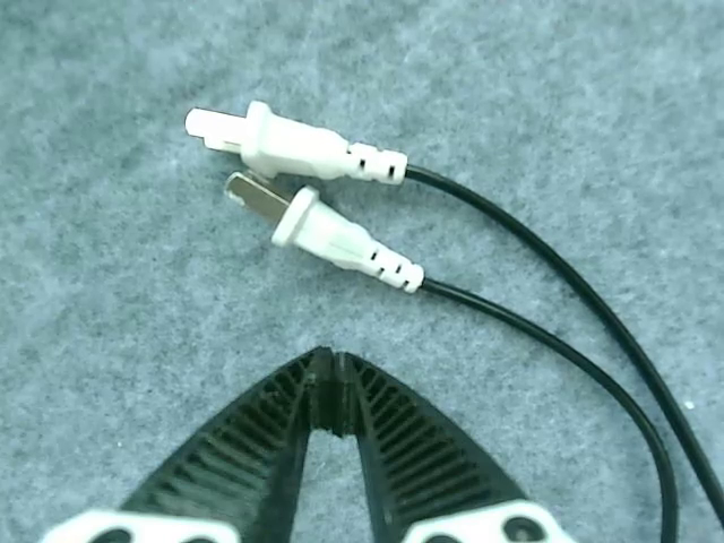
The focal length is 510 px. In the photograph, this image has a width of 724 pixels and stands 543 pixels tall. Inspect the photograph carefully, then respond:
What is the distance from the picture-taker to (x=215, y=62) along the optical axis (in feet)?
0.44

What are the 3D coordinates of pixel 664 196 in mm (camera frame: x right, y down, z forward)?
(72, -19, 127)

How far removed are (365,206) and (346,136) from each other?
19 mm

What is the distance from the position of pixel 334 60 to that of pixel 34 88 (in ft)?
0.27

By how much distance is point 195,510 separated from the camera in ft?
0.26

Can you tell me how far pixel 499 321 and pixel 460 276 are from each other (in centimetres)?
1.6

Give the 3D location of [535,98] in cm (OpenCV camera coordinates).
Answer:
(4.0, -4.4, 12.8)

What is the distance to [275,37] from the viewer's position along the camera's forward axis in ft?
0.44

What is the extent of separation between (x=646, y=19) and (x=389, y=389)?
0.355 ft

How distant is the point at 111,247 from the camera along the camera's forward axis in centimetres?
14.2

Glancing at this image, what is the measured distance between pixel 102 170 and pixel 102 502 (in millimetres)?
96

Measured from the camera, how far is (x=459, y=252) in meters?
0.13

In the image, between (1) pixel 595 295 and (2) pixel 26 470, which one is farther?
(2) pixel 26 470

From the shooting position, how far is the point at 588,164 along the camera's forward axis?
128 mm

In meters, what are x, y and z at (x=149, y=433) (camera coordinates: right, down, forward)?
(-0.064, 0.046, 0.146)

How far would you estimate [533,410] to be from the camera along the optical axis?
0.14 meters

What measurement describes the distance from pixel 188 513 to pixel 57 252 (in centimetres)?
9.8

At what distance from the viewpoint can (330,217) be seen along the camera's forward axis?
4.77 inches

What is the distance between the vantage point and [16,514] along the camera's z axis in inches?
6.00
